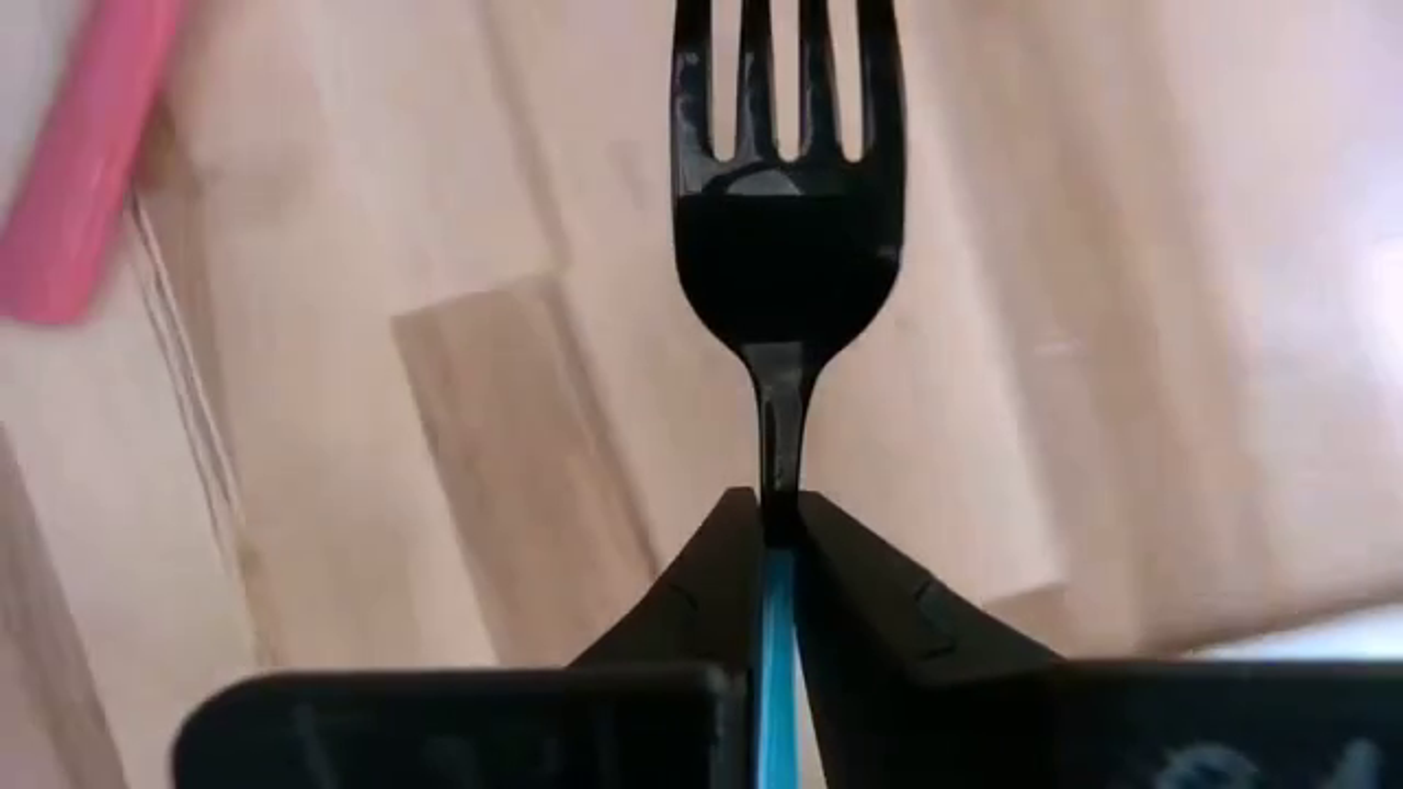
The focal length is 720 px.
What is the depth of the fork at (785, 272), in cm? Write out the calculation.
Actual size ~ 2.8 cm
Opposite edges: (680, 272), (895, 272)
Size in the image = 895 - 680 = 215 px
Distance = focal length * actual size / size in the image = 720 * 2.8 / 215 = 9.4 cm
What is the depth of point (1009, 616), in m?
0.171
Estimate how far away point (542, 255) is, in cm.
16.3
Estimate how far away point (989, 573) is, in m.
0.170
